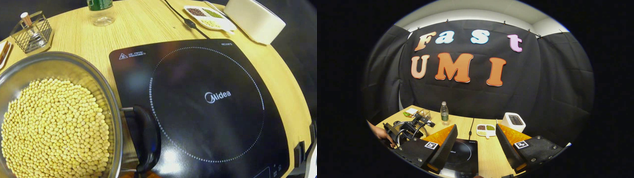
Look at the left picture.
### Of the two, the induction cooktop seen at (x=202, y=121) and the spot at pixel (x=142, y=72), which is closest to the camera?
The nearer to the camera, of the induction cooktop seen at (x=202, y=121) and the spot at pixel (x=142, y=72), is the induction cooktop seen at (x=202, y=121).

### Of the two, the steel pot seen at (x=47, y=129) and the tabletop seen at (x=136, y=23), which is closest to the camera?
The nearer to the camera, of the steel pot seen at (x=47, y=129) and the tabletop seen at (x=136, y=23), is the steel pot.

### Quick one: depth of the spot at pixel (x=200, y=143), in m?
The spot at pixel (x=200, y=143) appears at a camera distance of 0.151 m.

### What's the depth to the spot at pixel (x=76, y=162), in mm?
The distance from the camera to the spot at pixel (x=76, y=162) is 143 mm.

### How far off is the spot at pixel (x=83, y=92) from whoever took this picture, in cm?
Measured from the camera, the spot at pixel (x=83, y=92) is 19.8 cm away.

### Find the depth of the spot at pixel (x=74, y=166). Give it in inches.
Along the camera's viewing axis, the spot at pixel (x=74, y=166) is 5.5 in out.

